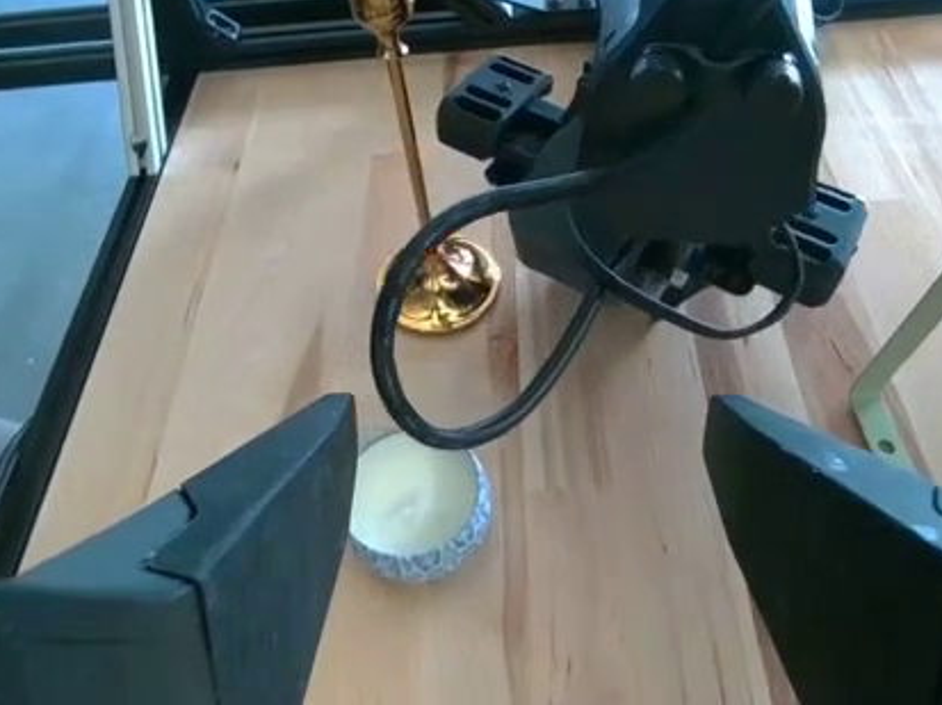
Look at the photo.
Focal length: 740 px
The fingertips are 21.6 centimeters off the work surface.
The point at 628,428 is 0.0 centimeters above the work surface.
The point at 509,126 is 10.5 centimeters above the work surface.
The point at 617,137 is 18.0 centimeters above the work surface.
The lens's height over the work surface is 31.4 centimeters.
